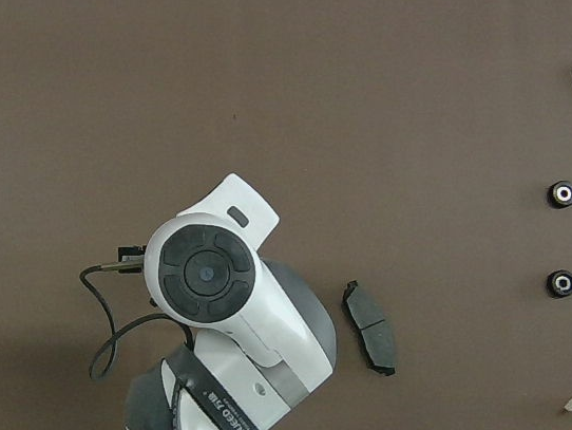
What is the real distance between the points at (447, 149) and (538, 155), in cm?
11.2
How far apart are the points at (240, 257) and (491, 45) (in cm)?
58.4
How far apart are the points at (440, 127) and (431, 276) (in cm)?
18.7
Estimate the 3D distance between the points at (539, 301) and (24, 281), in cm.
62.6
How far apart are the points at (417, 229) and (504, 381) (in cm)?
20.8
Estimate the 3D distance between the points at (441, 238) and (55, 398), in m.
0.504
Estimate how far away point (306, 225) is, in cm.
88.9
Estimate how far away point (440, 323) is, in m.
0.870
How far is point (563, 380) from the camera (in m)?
0.861
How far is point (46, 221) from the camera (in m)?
0.886
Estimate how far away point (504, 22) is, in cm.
92.8
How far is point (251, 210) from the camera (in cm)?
66.5
